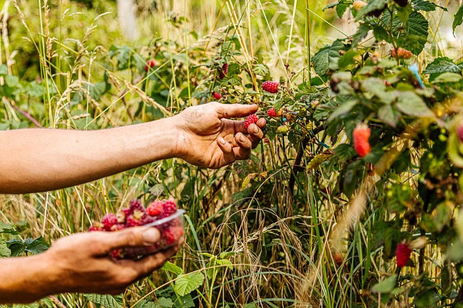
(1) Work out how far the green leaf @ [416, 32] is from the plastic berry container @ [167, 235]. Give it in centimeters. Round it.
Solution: 47cm.
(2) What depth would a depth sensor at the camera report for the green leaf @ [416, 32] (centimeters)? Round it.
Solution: 105cm.
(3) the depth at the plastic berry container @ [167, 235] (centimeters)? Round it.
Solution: 89cm.
